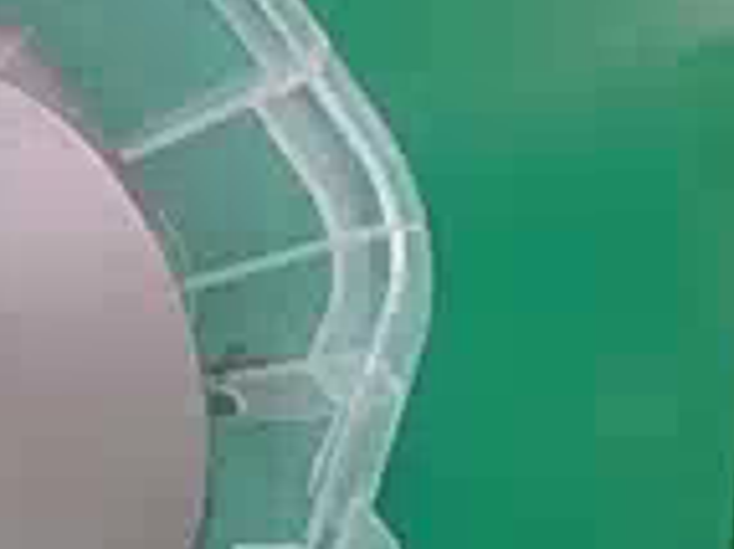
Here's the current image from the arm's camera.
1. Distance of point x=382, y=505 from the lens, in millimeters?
444
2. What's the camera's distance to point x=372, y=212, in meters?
0.235
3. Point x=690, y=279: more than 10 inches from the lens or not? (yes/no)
Yes.
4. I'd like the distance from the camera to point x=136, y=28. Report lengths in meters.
0.223
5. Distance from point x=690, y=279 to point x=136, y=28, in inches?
23.7
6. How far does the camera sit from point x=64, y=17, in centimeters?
22.5
